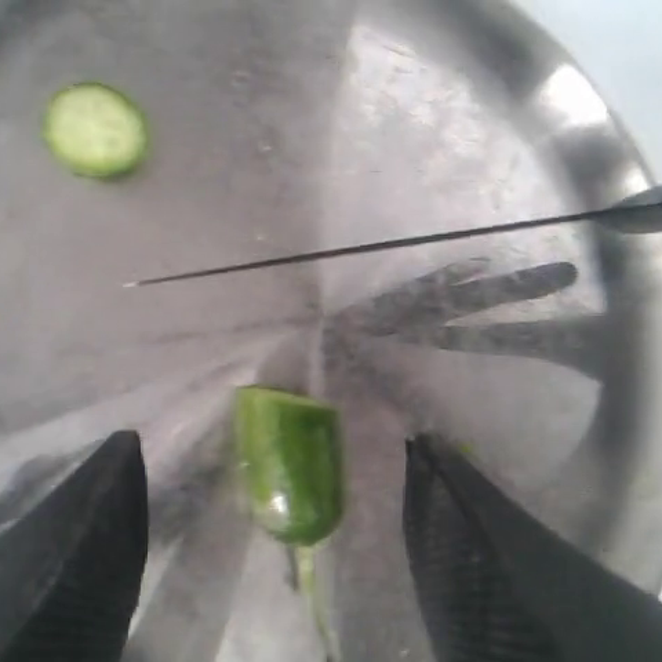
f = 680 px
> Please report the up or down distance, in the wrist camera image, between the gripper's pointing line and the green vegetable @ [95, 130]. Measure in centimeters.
up 5.0
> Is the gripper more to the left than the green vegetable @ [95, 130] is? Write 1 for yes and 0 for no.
0
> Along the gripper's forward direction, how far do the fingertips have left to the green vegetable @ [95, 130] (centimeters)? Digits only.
8.9
